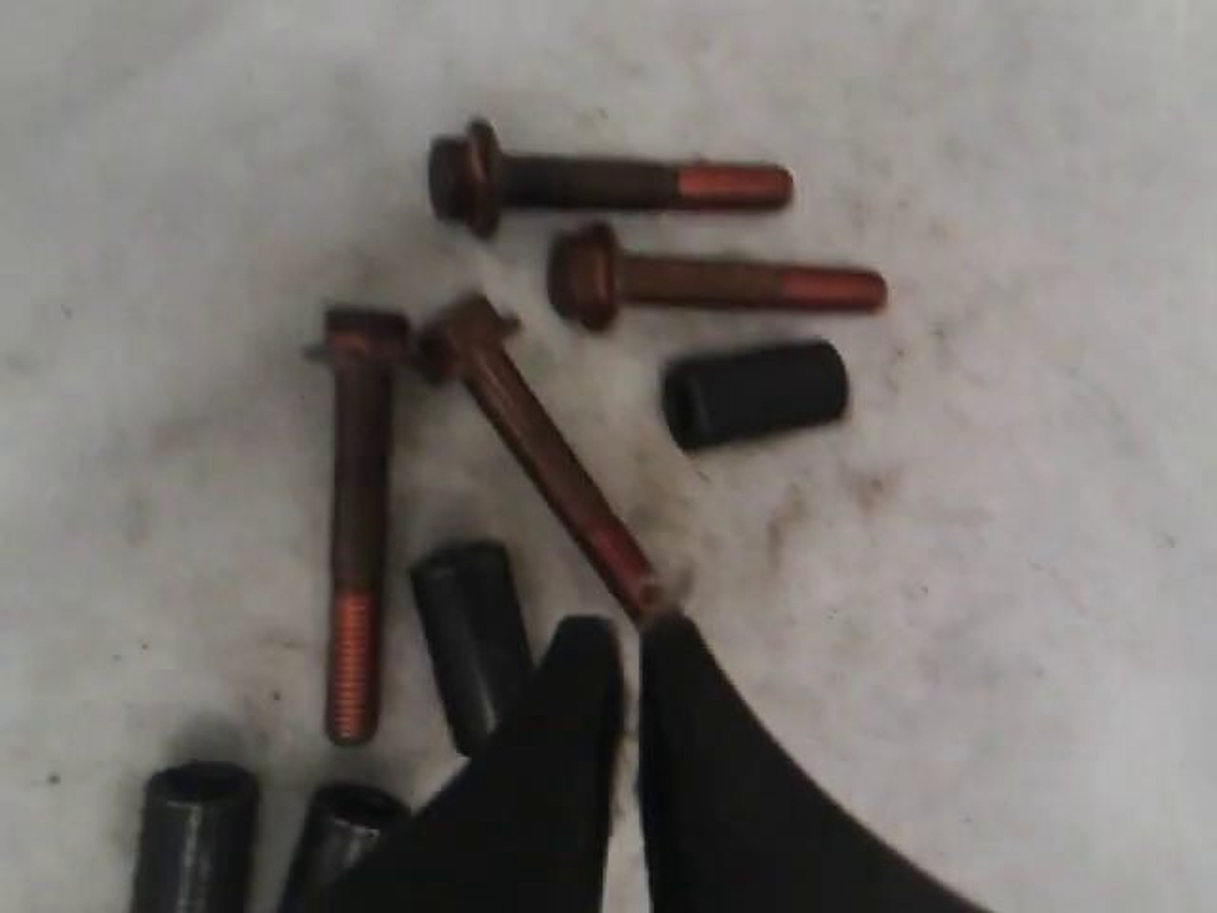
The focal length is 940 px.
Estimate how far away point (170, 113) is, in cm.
16.2
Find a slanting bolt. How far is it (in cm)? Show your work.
Pixel: (542, 447)
Opposite edges: (437, 314), (659, 580)
Apparent size = √((659 - 437)² + (580 - 314)²) = 346 px
Actual size ≈ 6.7 cm
Depth = focal length × actual size / apparent size = 940 × 6.7 / 346 = 18.2 cm
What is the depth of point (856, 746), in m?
0.204
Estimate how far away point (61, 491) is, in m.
0.156
